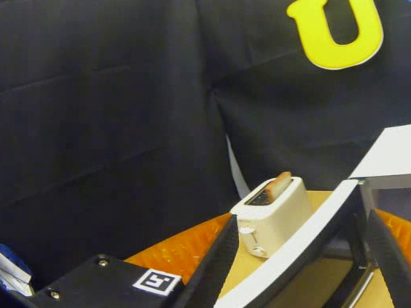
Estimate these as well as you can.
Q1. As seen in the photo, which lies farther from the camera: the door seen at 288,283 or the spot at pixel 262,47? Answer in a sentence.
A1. Between the door seen at 288,283 and the spot at pixel 262,47, the greater distance from the camera belongs to the spot at pixel 262,47.

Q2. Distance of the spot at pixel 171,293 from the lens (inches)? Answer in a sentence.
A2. The camera's distance to the spot at pixel 171,293 comes out to 3.2 in.

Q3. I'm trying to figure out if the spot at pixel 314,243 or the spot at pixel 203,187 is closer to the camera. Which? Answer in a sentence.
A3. Looking at the spot at pixel 314,243 and the spot at pixel 203,187, the camera sits closer to the spot at pixel 314,243.

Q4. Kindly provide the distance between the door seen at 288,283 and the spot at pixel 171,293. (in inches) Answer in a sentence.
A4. The straight-line distance between the door seen at 288,283 and the spot at pixel 171,293 is 7.0 in.

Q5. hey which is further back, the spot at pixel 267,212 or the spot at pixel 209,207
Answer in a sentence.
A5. Of the two, the spot at pixel 267,212 and the spot at pixel 209,207, the farther is the spot at pixel 209,207.

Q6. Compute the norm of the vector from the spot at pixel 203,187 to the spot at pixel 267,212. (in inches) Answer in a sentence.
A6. The estimated distance from the spot at pixel 267,212 to the spot at pixel 203,187 is 21.3 in.

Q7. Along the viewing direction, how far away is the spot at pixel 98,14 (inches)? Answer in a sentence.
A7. The spot at pixel 98,14 appears at a camera distance of 31.5 in.

